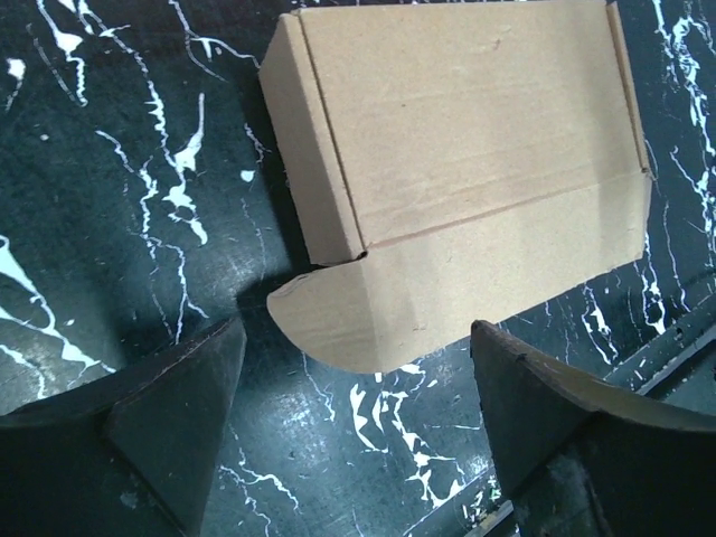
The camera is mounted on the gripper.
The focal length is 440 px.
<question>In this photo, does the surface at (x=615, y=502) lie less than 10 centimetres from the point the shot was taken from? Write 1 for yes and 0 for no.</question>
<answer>1</answer>
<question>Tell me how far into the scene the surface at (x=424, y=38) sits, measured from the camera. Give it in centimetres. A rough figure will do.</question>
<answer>17</answer>
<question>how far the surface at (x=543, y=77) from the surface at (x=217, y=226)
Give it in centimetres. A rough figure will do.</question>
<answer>16</answer>
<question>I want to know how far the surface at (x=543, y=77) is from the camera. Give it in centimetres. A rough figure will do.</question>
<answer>20</answer>
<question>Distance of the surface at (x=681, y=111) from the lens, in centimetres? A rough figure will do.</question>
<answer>34</answer>
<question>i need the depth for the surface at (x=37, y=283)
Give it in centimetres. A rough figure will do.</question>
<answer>16</answer>
